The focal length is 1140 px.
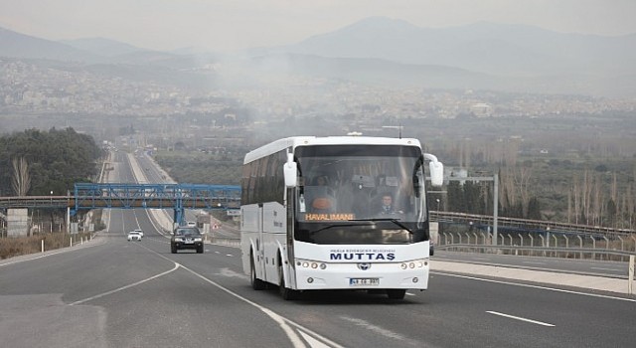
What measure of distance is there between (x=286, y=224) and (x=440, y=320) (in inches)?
201

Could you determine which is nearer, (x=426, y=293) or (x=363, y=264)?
(x=363, y=264)

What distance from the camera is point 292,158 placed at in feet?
73.0

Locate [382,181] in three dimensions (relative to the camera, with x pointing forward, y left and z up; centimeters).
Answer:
(2220, -125, -14)

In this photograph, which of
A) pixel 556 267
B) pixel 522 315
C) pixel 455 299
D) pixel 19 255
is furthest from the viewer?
pixel 19 255

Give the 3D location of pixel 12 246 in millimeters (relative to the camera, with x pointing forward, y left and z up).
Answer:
(66375, 17765, -4188)

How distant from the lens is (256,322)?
1836 centimetres

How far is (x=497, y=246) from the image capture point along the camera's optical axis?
63.8 m

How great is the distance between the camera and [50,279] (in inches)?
1289

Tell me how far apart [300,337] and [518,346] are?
3.10 metres

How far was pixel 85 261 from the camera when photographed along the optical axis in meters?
47.7

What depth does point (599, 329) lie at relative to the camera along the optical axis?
55.0 ft

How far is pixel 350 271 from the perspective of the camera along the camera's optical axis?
21578mm

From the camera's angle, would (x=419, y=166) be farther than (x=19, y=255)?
No

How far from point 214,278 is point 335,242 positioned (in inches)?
487

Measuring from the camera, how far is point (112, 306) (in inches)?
872

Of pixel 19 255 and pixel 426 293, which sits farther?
pixel 19 255

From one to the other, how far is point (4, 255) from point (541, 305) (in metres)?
42.0

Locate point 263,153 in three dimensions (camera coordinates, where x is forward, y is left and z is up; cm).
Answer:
(2633, 125, 47)

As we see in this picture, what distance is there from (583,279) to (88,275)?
15.6m

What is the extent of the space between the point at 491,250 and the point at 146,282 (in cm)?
4097

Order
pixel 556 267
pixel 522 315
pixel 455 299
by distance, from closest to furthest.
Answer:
pixel 522 315 < pixel 455 299 < pixel 556 267

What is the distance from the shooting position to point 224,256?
5856 centimetres
